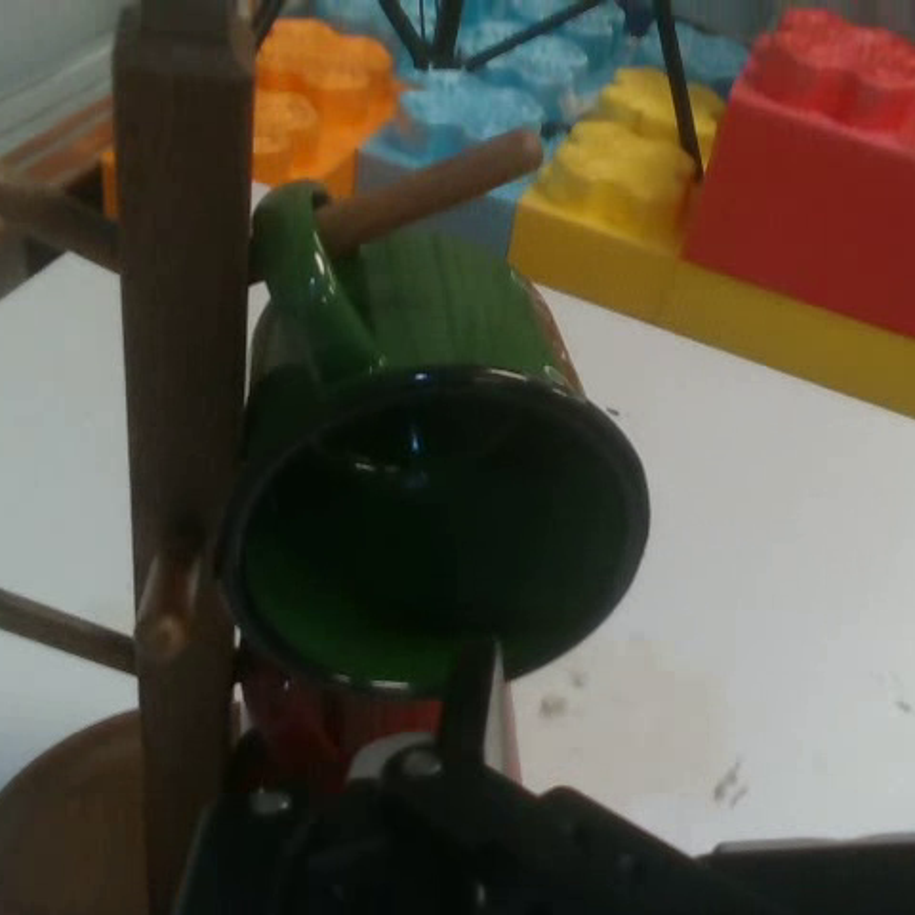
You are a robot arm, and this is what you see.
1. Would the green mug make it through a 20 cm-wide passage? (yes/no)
yes
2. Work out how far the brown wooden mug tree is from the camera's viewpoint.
Roughly 39.9 cm.
